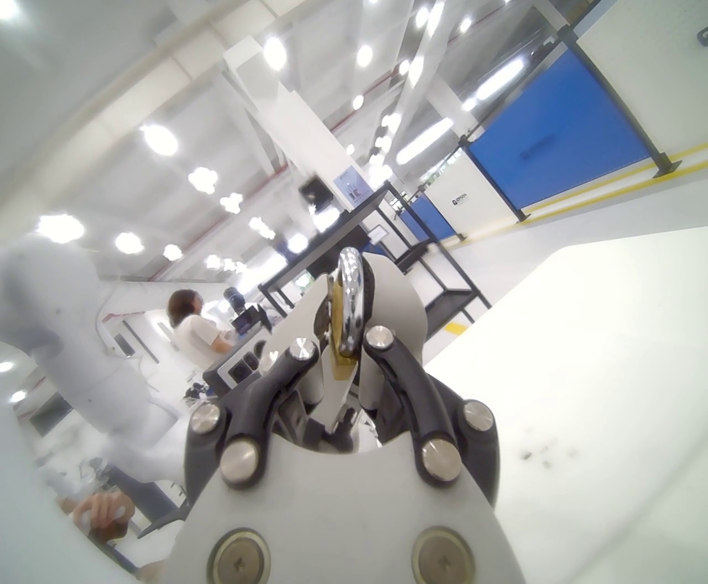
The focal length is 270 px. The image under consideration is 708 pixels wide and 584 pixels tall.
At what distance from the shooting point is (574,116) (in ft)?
5.827

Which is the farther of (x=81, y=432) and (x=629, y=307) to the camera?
(x=81, y=432)

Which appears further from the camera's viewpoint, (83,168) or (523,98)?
(83,168)

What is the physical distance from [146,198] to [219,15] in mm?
2626

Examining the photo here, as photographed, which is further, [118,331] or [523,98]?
[118,331]

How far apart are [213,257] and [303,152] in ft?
13.147

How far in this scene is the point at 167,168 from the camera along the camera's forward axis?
3624 millimetres

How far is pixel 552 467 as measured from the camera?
24.8 centimetres

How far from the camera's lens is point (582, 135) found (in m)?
1.823

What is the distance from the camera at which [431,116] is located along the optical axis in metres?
6.010

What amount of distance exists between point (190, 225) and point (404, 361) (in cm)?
593.0

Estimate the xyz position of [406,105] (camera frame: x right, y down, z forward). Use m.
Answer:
(1.107, -3.472, 5.352)

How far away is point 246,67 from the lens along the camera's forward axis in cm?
249.0

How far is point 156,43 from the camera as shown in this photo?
2.376 meters

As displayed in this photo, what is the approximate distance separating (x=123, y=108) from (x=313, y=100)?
107.85 inches

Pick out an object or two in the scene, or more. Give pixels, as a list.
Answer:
- silver shackle (350, 293)

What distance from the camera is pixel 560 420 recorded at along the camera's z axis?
0.931ft

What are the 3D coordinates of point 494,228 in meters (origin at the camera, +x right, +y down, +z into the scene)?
(1.678, -0.564, 3.109)
